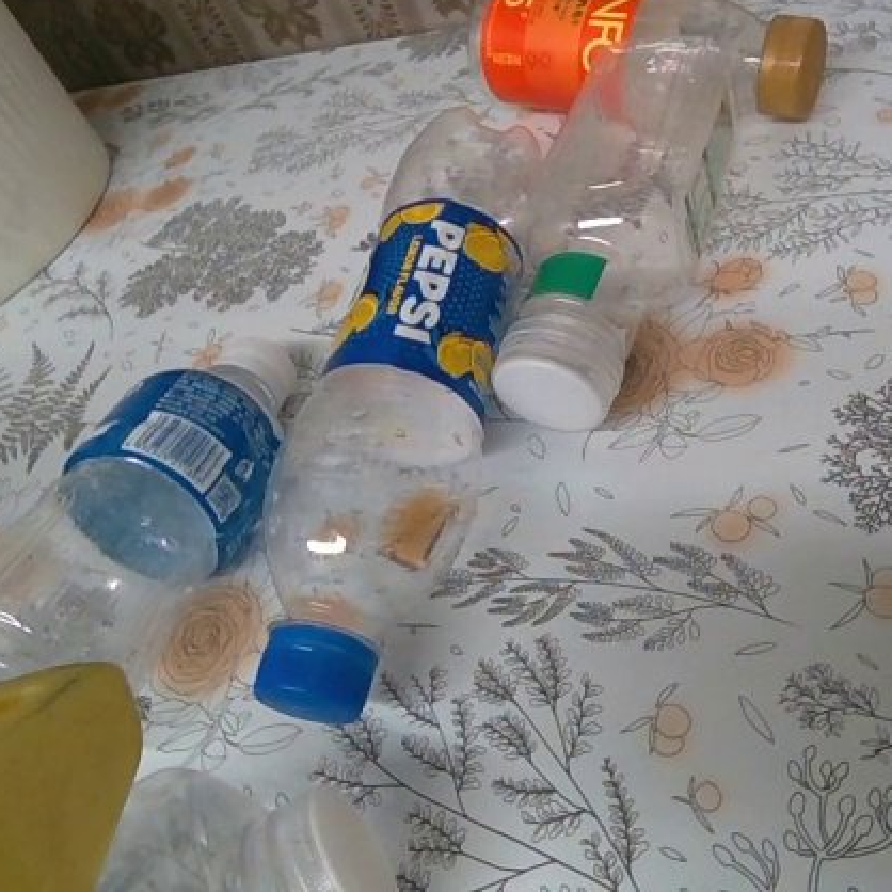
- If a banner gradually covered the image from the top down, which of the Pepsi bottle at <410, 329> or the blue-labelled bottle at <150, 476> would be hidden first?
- The Pepsi bottle
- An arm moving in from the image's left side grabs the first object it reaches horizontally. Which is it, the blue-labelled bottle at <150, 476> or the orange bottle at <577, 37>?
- The blue-labelled bottle
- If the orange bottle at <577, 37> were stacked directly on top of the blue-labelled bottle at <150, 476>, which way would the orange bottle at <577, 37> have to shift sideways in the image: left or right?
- Left
